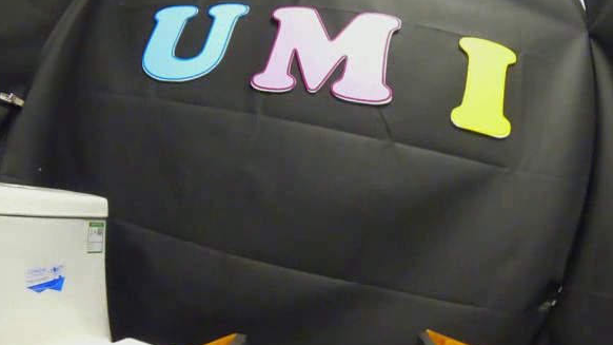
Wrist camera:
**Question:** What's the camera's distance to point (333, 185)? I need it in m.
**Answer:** About 0.765 metres.

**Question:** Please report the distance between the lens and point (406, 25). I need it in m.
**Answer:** About 0.848 metres.

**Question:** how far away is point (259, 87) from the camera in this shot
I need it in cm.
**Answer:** About 86.3 centimetres.

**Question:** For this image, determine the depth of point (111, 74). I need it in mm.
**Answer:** About 982 millimetres.

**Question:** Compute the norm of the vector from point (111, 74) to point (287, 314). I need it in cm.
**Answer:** About 100.0 centimetres.

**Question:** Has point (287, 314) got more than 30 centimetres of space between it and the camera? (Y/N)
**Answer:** Y.

